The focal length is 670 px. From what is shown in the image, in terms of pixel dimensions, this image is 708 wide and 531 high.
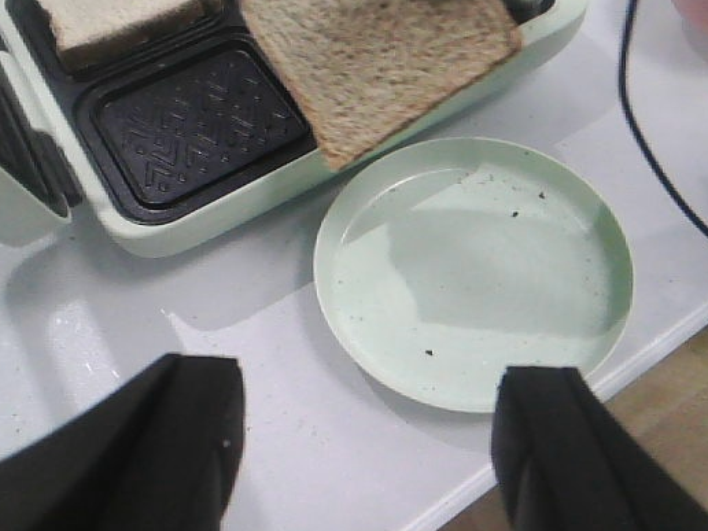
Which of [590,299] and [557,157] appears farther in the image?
[557,157]

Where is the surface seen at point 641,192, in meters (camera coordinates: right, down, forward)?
(0.187, -0.047, 0.434)

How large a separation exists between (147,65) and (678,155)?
0.35m

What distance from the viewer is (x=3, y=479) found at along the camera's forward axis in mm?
76

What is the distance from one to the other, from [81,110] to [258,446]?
0.751 feet

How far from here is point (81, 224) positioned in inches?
17.57

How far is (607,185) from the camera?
0.44 metres

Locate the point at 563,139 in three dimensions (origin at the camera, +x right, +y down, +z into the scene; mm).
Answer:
(145, -87, 461)

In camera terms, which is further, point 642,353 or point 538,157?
point 538,157

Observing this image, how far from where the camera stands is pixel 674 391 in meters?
1.22

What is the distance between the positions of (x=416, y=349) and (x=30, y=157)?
0.23 meters

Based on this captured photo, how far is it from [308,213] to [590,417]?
35.8 centimetres

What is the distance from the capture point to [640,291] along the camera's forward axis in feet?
1.31

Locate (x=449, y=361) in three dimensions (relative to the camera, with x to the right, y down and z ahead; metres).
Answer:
(0.054, 0.054, 0.381)

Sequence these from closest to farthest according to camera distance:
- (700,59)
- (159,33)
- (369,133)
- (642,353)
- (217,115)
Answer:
(369,133) < (642,353) < (217,115) < (159,33) < (700,59)

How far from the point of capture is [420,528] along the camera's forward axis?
1.132 ft

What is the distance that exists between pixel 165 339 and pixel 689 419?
1086mm

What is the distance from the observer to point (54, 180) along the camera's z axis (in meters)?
0.36

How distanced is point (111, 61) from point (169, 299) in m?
0.16

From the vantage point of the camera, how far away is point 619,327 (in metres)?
0.37

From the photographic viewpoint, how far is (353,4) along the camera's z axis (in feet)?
1.02

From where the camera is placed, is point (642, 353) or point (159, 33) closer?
point (642, 353)

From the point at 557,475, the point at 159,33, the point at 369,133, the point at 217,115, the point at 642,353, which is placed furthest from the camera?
the point at 159,33
